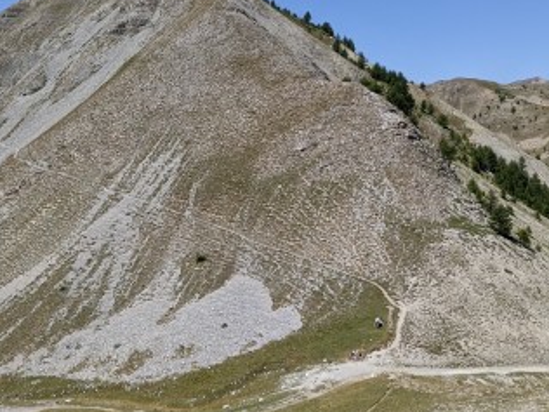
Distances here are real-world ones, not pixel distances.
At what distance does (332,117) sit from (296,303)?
27.5 metres

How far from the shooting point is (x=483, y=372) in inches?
1941

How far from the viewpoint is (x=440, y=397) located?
4267cm

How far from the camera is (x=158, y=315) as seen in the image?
60.4 meters

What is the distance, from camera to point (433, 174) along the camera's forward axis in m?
72.2

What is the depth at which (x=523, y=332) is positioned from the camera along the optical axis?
5552cm

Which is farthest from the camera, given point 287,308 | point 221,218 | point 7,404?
point 221,218

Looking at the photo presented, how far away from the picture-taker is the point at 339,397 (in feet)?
146

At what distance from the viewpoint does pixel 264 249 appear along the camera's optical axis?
6640cm

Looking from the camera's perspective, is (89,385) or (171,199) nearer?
(89,385)

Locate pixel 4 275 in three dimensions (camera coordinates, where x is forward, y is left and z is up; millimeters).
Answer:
(69146, 30372, -7987)

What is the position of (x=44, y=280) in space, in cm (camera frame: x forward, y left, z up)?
(6696, 2483, -818)

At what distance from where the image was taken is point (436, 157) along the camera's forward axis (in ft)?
250

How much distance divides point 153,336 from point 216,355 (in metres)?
6.76

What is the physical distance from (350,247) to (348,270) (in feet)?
9.97

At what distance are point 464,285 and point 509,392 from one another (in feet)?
53.4

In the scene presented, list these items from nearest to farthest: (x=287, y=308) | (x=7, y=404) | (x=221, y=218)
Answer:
1. (x=7, y=404)
2. (x=287, y=308)
3. (x=221, y=218)

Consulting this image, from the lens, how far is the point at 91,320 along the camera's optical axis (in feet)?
201

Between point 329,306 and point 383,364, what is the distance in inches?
375

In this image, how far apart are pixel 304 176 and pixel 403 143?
449 inches

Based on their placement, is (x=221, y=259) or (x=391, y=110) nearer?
(x=221, y=259)

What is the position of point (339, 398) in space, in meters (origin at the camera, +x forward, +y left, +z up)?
(44.13, -3.90, -12.50)

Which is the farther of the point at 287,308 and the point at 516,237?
the point at 516,237
